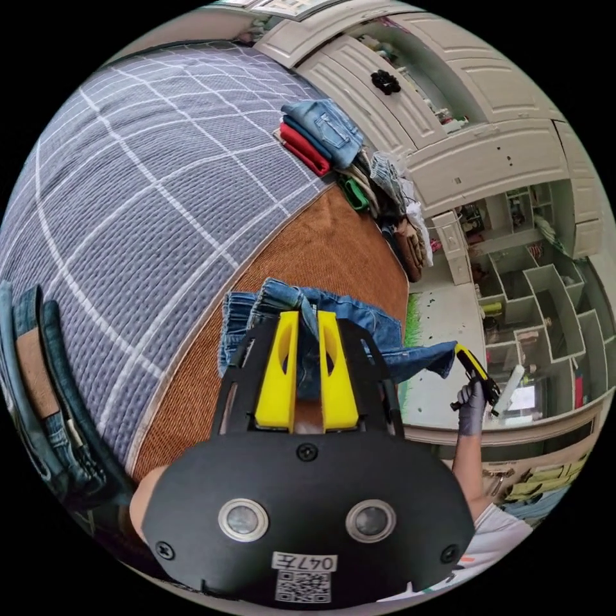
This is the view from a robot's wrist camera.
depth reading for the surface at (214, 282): 31.1 cm.
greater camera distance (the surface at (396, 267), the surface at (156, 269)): The surface at (396, 267).
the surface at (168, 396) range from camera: 21.6 cm.
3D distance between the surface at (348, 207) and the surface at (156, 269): 77.1 cm.
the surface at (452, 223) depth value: 136.3 cm.
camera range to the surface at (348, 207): 72.8 cm.
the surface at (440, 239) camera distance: 157.4 cm.
